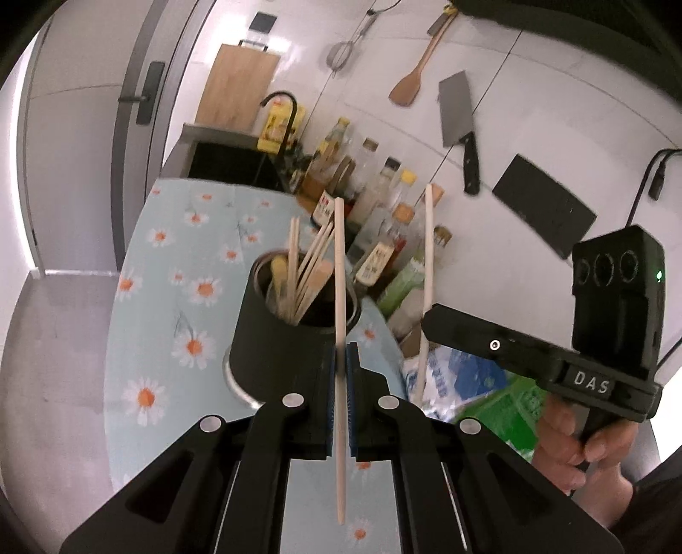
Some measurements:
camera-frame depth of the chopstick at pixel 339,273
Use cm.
13.4 centimeters.
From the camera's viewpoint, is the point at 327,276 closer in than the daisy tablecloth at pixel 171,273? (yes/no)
Yes.
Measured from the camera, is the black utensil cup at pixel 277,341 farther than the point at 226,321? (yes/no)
No.
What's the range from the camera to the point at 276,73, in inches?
31.2 inches.
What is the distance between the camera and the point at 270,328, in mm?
202 millimeters.
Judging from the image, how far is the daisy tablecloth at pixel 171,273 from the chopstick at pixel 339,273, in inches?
14.0 inches.
